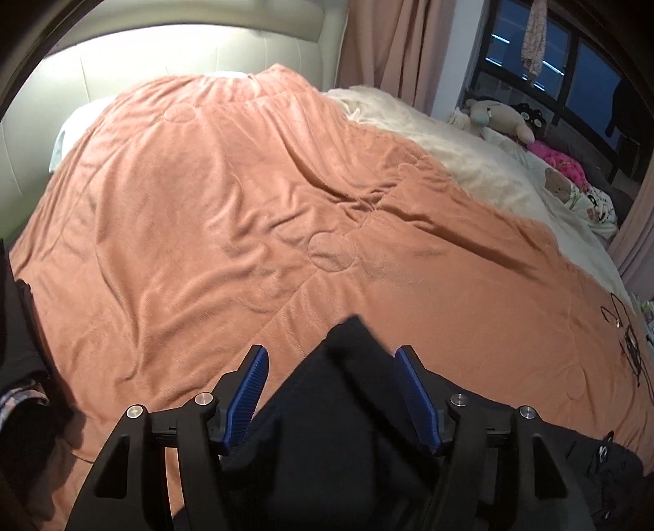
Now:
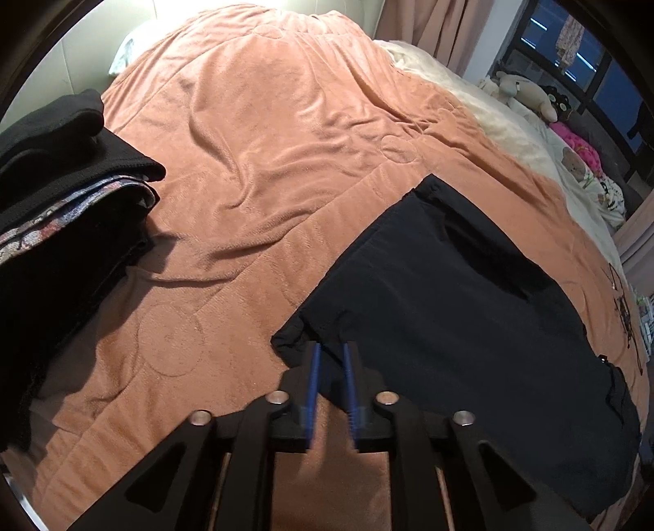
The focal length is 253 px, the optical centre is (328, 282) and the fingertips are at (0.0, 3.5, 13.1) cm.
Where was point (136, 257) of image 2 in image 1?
[61, 427]
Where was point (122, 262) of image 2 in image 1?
[50, 436]
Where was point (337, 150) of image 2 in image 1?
[248, 273]
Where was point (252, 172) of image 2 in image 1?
[144, 331]
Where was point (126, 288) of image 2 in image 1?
[59, 457]
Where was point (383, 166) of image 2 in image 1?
[307, 285]
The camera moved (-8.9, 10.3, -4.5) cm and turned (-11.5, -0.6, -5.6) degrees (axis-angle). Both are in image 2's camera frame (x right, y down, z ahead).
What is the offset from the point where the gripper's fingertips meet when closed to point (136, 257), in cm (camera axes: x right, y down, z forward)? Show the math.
In image 1: (61, 427)
Lens distortion: too large to triangulate
Depth ≈ 15.5 cm
Right of the camera ≈ -15.1 cm
Down from the camera ≈ -2.0 cm
From the fingertips = (right, down, depth) - fingertips = (-15.1, -2.0, 15.5) - (0.0, 3.5, 13.1) = (-15.1, -5.5, 2.4) cm
Between the fingers? no
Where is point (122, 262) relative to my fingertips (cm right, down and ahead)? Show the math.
In image 1: (50, 436)
Lens distortion: too large to triangulate
Depth ≈ 14.0 cm
Right of the camera ≈ -15.3 cm
Down from the camera ≈ -1.5 cm
From the fingertips = (right, down, depth) - fingertips = (-15.3, -1.5, 14.0) - (0.0, 3.5, 13.1) = (-15.3, -5.0, 0.9) cm
Between the fingers? no
